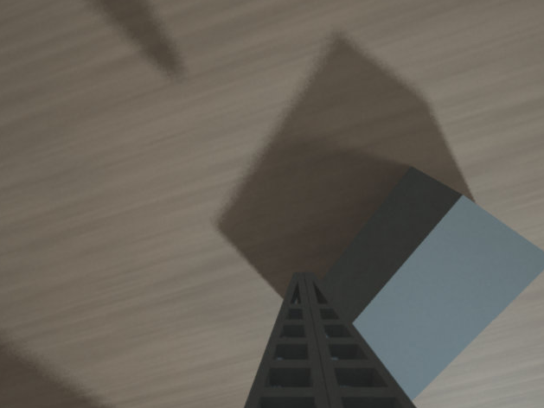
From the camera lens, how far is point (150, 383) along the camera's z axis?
222mm

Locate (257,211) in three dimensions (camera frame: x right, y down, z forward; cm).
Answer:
(-0.8, 0.4, 18.6)

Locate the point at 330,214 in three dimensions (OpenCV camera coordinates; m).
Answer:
(0.031, 0.006, 0.186)

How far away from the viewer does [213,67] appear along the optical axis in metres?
0.16

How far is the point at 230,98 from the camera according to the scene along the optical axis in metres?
0.17

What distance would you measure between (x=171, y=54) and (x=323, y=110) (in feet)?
0.25

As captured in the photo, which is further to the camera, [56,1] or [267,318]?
[267,318]

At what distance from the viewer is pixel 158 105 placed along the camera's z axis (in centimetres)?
16.9

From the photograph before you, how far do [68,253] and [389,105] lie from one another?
0.19 m

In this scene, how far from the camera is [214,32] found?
0.16 meters

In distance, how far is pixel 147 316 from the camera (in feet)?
0.68

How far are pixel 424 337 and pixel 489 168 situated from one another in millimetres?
92

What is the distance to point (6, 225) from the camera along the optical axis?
0.621ft

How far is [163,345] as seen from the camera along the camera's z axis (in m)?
0.21

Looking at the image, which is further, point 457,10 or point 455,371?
point 455,371

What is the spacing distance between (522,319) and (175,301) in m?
0.20

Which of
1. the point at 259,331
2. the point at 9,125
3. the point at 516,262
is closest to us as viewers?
the point at 516,262
